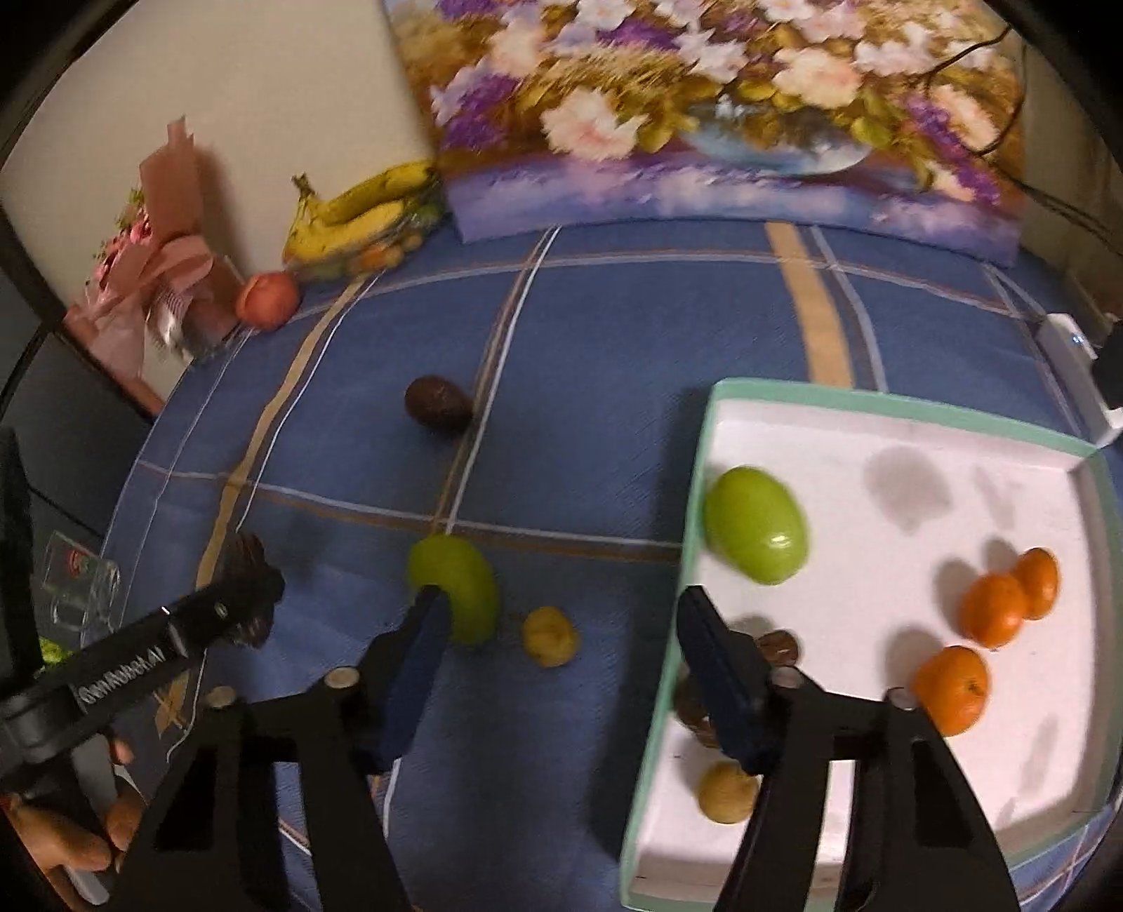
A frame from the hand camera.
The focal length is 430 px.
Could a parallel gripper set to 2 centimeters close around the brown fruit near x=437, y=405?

No

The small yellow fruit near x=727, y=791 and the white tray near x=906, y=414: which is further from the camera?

The white tray

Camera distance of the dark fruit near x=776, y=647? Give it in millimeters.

137 millimeters

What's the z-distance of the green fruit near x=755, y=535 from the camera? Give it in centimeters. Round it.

15 centimeters

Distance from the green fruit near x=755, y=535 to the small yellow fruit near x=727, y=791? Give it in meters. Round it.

0.10 meters

